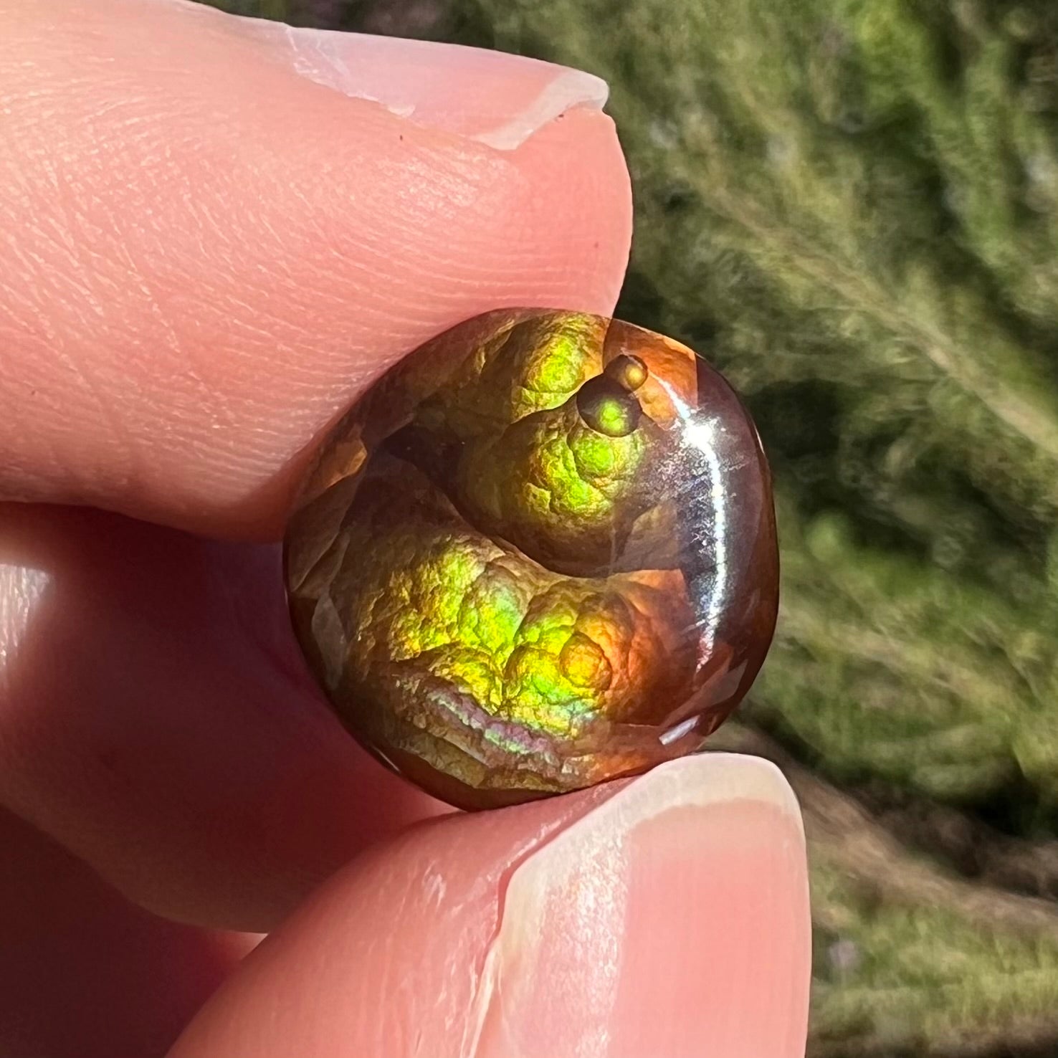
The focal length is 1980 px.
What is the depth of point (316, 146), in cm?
6.7
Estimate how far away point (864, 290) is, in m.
0.08
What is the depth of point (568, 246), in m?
0.07
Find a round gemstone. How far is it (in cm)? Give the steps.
Location: (535, 559)
Opposite edges: (353, 732), (722, 381)
Apparent size = √((722 - 353)² + (732 - 381)²) = 509 px
Actual size ≈ 1.5 cm
Depth = focal length · actual size / apparent size = 1980 · 1.5 / 509 = 5.8 cm
